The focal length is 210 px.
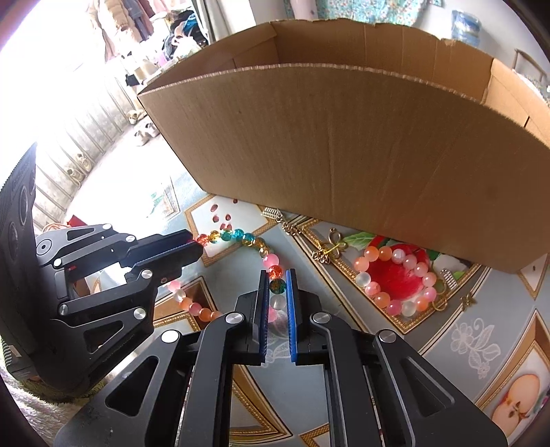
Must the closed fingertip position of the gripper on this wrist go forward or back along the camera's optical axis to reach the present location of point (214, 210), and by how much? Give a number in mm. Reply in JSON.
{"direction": "forward", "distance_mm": 35}

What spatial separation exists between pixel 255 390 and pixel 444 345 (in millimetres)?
115

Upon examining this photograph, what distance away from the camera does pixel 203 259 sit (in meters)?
0.145

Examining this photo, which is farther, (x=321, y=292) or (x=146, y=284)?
(x=321, y=292)

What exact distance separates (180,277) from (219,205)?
65mm

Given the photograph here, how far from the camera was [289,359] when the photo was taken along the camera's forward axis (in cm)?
10.1

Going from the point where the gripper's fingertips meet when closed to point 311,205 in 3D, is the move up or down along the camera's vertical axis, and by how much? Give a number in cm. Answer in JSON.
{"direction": "up", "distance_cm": 4.9}

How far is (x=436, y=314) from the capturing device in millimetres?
94

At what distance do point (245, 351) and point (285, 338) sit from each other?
1.94 inches

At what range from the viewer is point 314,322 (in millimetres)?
76

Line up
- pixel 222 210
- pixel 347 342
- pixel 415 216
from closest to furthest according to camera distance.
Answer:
pixel 347 342, pixel 415 216, pixel 222 210

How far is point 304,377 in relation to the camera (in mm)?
94

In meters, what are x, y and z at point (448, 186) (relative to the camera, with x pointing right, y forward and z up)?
(0.065, 0.062, 0.015)

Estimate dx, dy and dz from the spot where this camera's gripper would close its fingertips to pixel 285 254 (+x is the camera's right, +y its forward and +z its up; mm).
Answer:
(2, 5, 19)

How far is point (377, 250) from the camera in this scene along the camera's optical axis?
12.2cm

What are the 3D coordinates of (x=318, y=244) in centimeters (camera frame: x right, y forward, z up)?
(2.4, 13.3, -1.1)

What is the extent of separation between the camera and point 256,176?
119mm

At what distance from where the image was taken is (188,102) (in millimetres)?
79

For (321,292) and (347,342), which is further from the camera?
(321,292)

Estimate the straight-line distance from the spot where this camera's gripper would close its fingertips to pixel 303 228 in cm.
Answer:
4.0

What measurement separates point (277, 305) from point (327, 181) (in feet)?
0.250

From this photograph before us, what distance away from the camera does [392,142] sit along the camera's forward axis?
60 mm

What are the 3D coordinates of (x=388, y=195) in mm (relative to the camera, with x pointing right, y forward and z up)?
(48, 85, 14)

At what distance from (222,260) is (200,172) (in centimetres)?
6.5

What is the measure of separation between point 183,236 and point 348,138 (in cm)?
11.6

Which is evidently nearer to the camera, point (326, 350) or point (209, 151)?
point (326, 350)

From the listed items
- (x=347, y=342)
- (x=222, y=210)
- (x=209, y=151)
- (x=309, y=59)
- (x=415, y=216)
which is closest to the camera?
(x=347, y=342)
